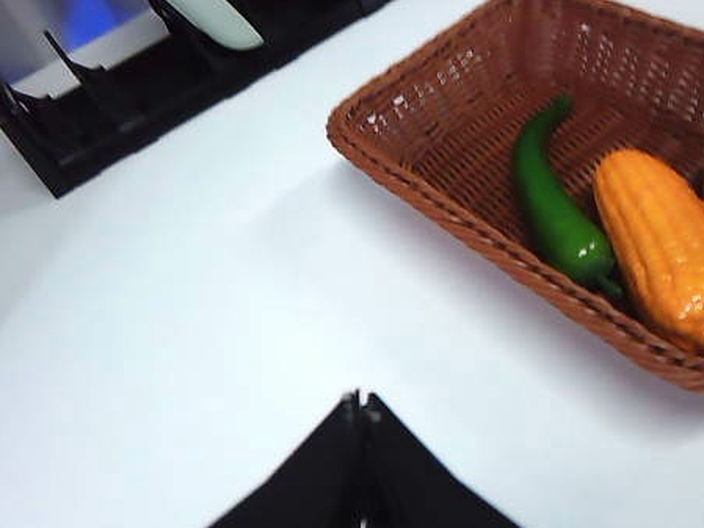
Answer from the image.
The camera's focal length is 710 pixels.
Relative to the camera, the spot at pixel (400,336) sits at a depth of 40.3 cm.
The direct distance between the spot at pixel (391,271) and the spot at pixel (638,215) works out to 14.9 cm.
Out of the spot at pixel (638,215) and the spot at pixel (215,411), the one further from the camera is the spot at pixel (215,411).
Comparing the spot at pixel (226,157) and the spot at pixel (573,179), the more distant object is the spot at pixel (226,157).
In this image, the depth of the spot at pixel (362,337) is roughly 40.9 cm.
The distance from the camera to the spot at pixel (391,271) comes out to 43.6 cm.
